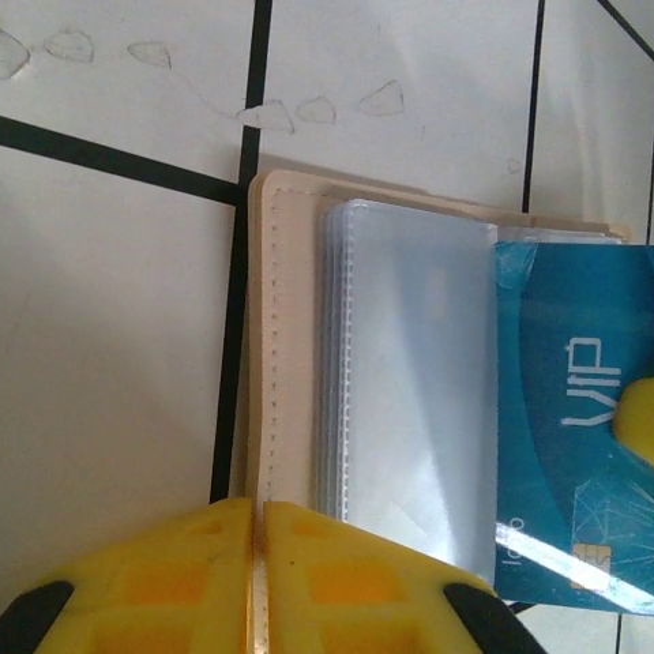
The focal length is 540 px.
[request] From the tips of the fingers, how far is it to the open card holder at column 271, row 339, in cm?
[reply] ~3.3 cm
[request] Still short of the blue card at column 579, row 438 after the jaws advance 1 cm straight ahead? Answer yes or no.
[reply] yes
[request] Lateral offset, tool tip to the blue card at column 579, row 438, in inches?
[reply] right 2.9 in
